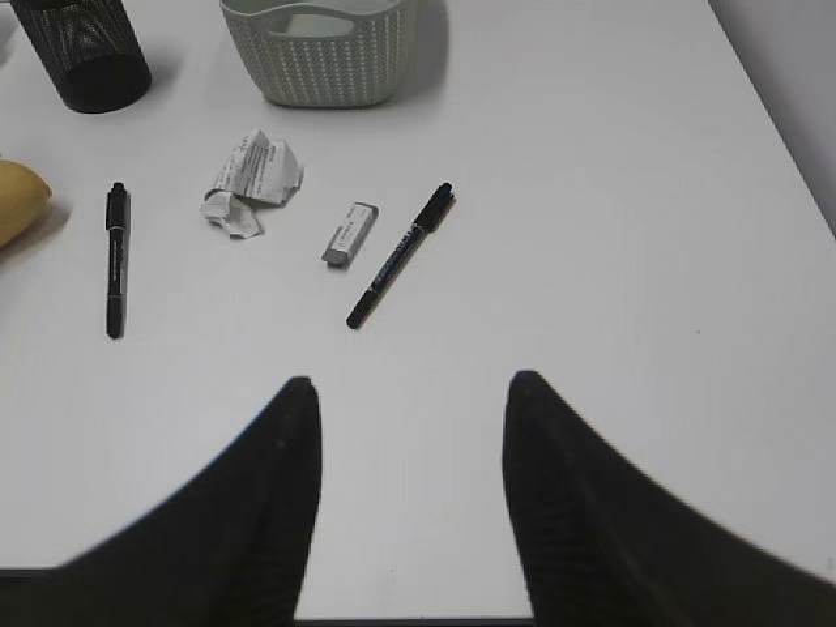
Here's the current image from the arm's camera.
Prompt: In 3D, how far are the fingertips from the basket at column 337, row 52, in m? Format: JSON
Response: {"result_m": 0.420}

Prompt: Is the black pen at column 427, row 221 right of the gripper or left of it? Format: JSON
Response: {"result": "right"}

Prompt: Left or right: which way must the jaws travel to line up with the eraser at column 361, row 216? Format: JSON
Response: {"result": "left"}

